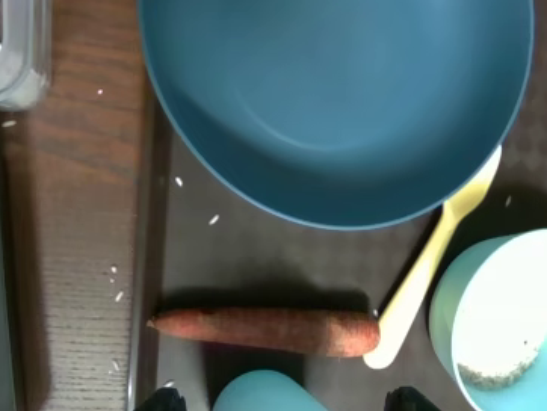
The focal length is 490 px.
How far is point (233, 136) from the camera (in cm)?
26.7
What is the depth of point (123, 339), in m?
0.274
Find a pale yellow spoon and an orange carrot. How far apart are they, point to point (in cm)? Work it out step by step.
Pale yellow spoon: at (404, 305), depth ≈ 30.3 cm
Orange carrot: at (333, 334), depth ≈ 27.5 cm
Offset across the image ≈ 4.8 cm
Depth offset = 30.3 - 27.5 = 2.8 cm
Total distance = √(offset across the image² + depth offset²) = √(4.8² + 2.8²) = 5.6 cm
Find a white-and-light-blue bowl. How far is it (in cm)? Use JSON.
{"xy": [535, 275], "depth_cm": 32.0}
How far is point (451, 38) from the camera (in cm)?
28.3
